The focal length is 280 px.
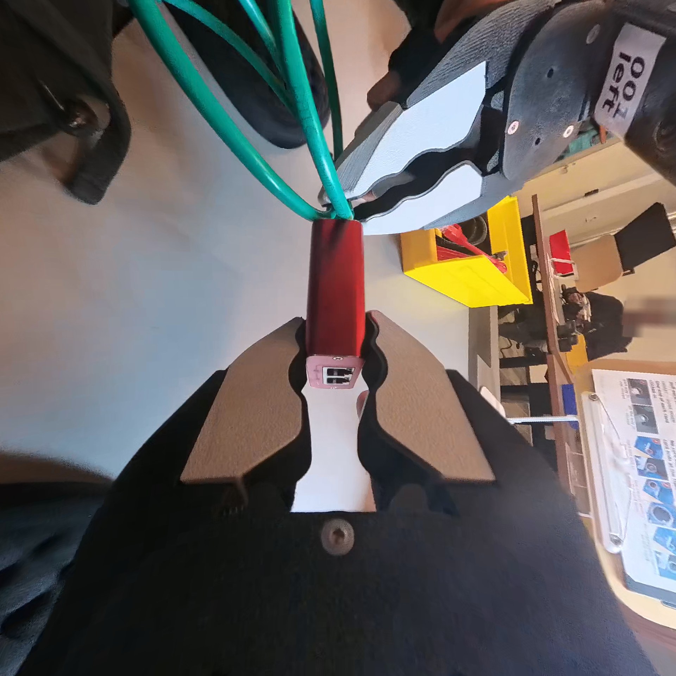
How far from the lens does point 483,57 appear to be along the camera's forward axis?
12.2 centimetres

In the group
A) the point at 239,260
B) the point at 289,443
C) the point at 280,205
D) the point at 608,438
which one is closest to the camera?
the point at 289,443

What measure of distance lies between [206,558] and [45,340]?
13.9 centimetres

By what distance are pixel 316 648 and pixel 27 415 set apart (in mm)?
151

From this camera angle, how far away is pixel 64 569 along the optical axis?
10.8 centimetres

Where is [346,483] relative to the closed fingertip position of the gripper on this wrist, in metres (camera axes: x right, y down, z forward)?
(0.008, 0.137, 0.107)

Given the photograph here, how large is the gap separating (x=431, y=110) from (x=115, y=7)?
19.8 cm

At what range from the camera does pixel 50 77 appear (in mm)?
111

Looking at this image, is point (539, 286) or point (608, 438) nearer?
point (608, 438)

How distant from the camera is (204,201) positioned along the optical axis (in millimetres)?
190

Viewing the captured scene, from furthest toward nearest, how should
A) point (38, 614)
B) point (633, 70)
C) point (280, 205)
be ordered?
point (280, 205), point (633, 70), point (38, 614)

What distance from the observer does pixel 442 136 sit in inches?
5.52

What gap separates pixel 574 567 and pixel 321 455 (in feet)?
0.661

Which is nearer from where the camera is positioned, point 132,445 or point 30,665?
point 30,665

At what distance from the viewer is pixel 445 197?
6.48 inches

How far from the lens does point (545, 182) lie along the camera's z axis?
4798mm

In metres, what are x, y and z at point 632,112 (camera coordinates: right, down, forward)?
(0.133, -0.101, 0.128)

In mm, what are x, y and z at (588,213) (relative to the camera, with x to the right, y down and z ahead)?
(3756, -1858, 4246)

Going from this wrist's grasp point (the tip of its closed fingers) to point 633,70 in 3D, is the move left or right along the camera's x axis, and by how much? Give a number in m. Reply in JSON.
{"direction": "right", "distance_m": 0.129}

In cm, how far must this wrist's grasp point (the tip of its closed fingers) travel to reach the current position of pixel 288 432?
8.0

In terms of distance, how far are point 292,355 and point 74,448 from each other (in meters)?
0.115

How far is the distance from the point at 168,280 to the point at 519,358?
7.347ft

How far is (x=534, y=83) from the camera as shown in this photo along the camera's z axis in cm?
13.3

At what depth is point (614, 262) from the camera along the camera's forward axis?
1687mm

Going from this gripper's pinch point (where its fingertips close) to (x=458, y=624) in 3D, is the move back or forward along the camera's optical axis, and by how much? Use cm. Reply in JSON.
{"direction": "back", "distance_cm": 10.4}

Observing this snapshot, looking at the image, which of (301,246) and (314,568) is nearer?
(314,568)

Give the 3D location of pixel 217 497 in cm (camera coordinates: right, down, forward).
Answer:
(-2.5, 3.3, 5.9)
